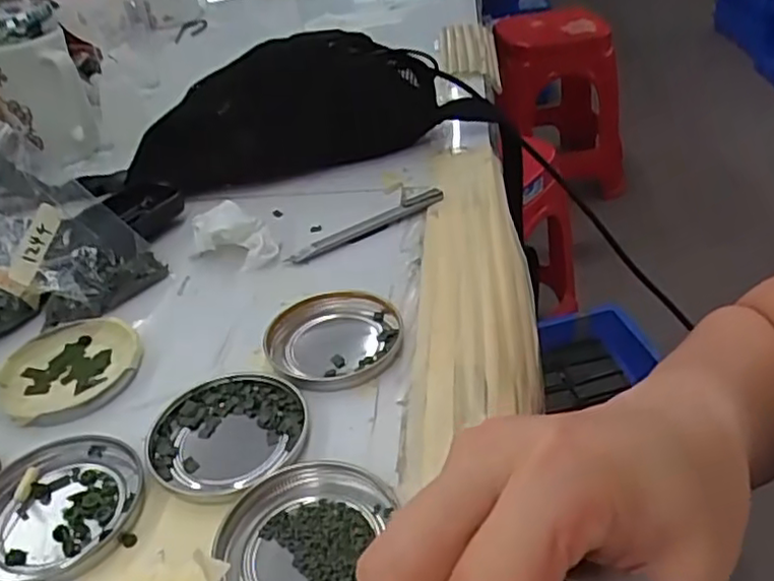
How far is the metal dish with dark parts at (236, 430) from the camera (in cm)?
34.5
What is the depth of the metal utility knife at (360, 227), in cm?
49.3
